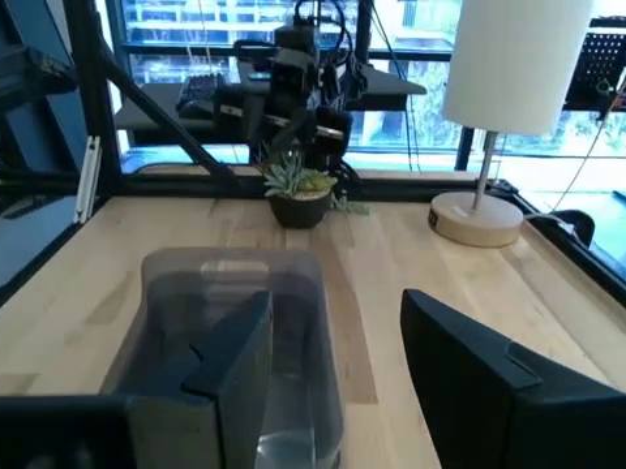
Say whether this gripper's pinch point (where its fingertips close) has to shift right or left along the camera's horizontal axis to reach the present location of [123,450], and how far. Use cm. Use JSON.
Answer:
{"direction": "left", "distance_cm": 2.3}

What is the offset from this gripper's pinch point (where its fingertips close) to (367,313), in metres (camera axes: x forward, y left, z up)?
(0.372, -0.053, -0.070)

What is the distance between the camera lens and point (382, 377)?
39.7cm

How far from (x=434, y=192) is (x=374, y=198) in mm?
113

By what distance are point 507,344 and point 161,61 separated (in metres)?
3.856

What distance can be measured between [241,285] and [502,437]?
306 mm

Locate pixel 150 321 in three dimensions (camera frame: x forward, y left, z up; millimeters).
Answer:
(333, 130, -69)

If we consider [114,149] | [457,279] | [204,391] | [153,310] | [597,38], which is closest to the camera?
[204,391]

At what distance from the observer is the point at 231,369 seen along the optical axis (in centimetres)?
6.4

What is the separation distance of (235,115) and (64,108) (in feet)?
8.437

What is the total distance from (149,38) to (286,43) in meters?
3.333

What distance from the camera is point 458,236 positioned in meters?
0.645

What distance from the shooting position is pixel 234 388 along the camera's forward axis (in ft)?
0.211

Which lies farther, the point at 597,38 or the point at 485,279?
the point at 597,38

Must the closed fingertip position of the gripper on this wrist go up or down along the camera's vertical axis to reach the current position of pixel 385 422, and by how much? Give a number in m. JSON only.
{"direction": "down", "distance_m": 0.138}

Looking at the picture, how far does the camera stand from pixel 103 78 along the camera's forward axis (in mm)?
654

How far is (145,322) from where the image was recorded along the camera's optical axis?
0.323m

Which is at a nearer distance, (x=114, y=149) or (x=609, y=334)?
(x=609, y=334)

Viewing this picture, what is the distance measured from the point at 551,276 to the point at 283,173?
1.281ft

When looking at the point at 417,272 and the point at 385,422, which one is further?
the point at 417,272

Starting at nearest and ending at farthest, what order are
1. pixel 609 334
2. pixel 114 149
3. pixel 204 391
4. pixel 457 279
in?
1. pixel 204 391
2. pixel 609 334
3. pixel 457 279
4. pixel 114 149

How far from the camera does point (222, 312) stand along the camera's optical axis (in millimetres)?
368

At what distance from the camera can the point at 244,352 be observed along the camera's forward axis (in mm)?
71

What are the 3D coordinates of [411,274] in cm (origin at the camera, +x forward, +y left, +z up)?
(56.0, -12.9, -5.2)

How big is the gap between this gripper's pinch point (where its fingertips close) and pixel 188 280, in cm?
26.7

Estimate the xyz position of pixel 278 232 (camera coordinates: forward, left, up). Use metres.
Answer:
(0.651, 0.054, 0.003)

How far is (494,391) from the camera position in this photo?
0.215ft
